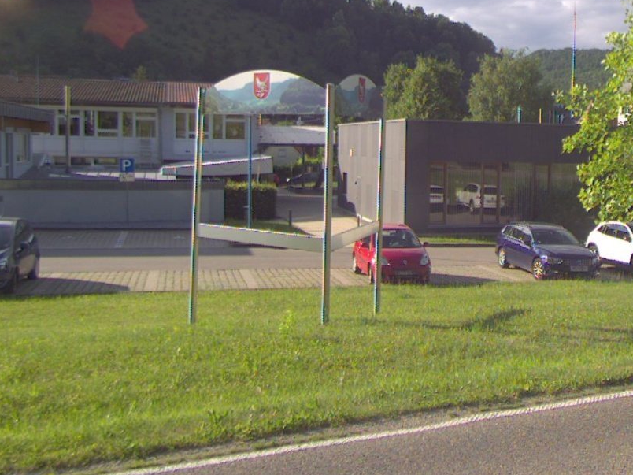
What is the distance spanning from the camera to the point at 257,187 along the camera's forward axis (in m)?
43.1

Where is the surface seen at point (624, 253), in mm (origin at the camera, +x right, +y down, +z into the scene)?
(9468, 498, 22820)

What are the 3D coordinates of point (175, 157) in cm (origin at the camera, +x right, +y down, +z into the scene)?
(-831, -471, 4871)

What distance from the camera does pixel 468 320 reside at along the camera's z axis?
9730 mm

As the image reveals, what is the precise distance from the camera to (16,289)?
18419 millimetres

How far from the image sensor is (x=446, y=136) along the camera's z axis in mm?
33802

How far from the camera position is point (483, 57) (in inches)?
3014

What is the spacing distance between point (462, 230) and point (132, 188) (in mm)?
14362

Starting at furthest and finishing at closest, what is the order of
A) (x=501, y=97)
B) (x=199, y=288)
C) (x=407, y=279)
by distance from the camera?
(x=501, y=97), (x=407, y=279), (x=199, y=288)

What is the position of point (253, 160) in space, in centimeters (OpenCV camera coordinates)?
(-349, -431, 4586)

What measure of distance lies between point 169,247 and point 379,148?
52.2 feet

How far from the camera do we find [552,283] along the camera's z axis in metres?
16.9

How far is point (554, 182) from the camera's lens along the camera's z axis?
3346 cm

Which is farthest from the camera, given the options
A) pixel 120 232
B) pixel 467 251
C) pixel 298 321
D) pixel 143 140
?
pixel 143 140

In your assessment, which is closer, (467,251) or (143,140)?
(467,251)

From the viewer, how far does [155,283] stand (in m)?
19.2

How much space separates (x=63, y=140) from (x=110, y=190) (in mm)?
11016

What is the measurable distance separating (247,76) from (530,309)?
5.15m

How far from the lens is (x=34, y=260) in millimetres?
21850

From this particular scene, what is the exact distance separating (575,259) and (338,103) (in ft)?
41.4

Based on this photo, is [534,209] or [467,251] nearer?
[467,251]

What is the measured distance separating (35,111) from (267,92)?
110ft

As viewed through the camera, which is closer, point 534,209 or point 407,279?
point 407,279
